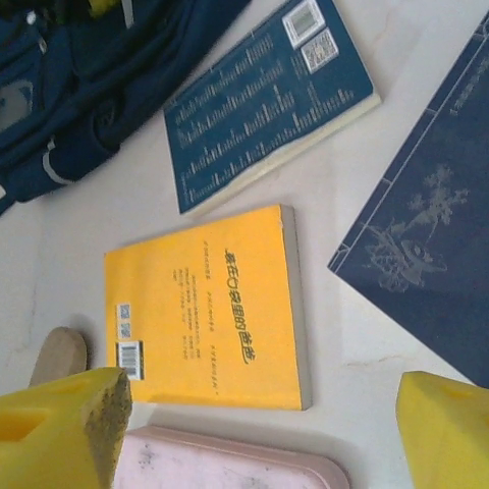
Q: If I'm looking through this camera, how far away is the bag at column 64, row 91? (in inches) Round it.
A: 16 in
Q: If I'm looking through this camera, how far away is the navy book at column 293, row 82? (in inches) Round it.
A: 12 in
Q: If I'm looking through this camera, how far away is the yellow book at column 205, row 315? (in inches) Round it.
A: 12 in
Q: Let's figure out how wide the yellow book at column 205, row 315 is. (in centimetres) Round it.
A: 14 cm
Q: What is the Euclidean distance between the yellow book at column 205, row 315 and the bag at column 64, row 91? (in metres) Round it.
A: 0.28 m
